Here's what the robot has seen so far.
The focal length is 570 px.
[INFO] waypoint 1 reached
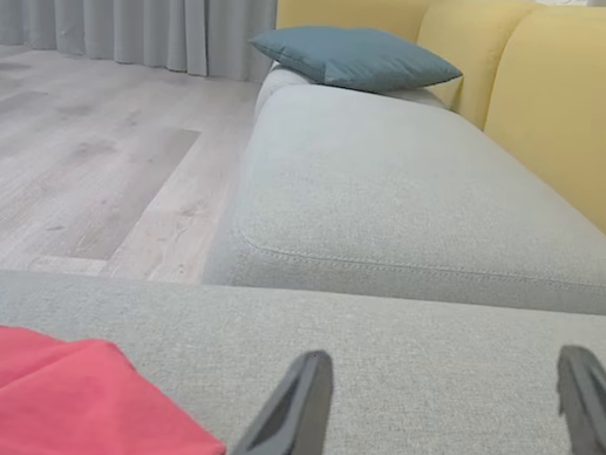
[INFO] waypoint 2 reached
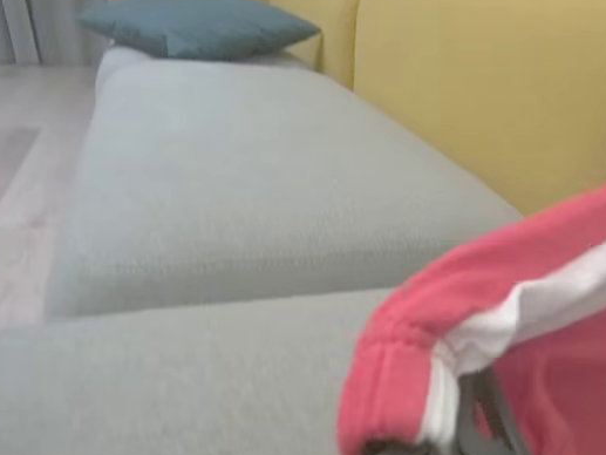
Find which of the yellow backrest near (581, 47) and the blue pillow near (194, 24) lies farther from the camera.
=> The blue pillow
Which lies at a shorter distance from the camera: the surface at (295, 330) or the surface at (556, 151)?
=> The surface at (295, 330)
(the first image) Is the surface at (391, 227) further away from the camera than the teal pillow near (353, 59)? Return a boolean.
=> False
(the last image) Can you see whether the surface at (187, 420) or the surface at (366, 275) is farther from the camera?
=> The surface at (366, 275)
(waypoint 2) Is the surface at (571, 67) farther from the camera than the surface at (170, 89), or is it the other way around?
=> The surface at (170, 89)
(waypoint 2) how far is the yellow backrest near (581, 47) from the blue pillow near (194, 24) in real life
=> 1153mm
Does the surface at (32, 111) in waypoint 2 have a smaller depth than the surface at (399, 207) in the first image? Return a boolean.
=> False
